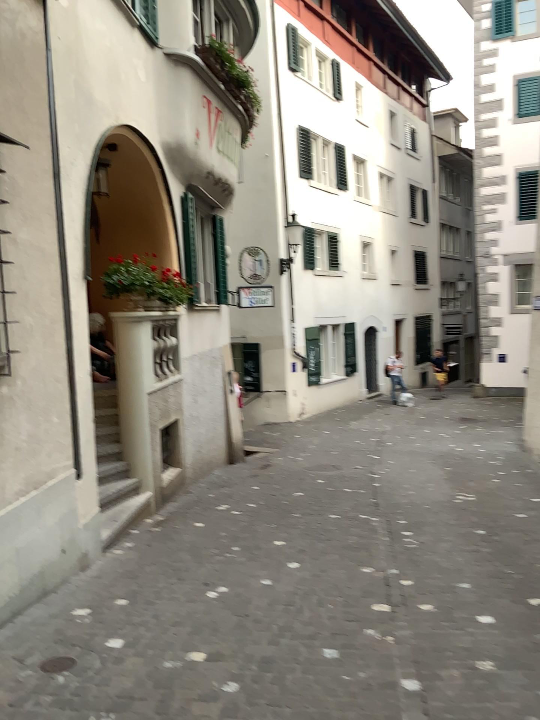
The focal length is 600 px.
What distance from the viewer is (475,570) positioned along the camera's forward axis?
4.58 m

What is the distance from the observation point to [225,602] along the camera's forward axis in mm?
4039

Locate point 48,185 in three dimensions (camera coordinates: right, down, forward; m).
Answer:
(-1.59, -1.23, 4.28)

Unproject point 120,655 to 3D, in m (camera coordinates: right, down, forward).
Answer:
(-0.82, 1.63, 3.29)

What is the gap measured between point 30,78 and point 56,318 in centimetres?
166

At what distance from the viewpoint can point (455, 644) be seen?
3420 mm

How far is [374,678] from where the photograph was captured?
306 cm

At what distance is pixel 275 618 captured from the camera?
149 inches

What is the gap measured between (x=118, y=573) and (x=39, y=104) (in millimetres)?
3455

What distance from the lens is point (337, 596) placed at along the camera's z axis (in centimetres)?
416

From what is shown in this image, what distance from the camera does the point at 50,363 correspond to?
4.42 meters

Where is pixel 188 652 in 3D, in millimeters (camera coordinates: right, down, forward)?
(-456, 1624, 3314)

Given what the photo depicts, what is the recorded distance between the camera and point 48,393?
14.3 feet

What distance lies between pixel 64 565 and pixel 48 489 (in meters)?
0.64

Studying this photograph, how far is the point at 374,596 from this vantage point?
416cm
